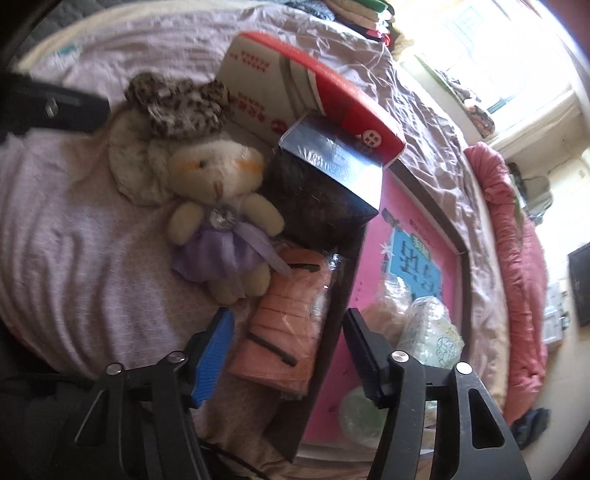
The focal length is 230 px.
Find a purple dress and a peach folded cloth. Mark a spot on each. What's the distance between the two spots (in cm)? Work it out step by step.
Purple dress: pixel (223, 211), depth ~ 11.9 cm
Peach folded cloth: pixel (288, 313), depth ~ 12.7 cm
Gap across the image ~ 6.7 cm
Depth gap = 12.7 - 11.9 = 0.8 cm
Total distance = sqrt(gap across the image**2 + depth gap**2) = sqrt(6.7**2 + 0.8**2) = 6.7 cm
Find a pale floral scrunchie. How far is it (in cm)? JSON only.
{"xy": [129, 163], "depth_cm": 12.0}
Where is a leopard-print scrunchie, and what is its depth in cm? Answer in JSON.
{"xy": [177, 105], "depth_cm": 11.4}
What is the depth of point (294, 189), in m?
0.14
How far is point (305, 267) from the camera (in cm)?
14.8
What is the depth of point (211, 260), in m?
0.11
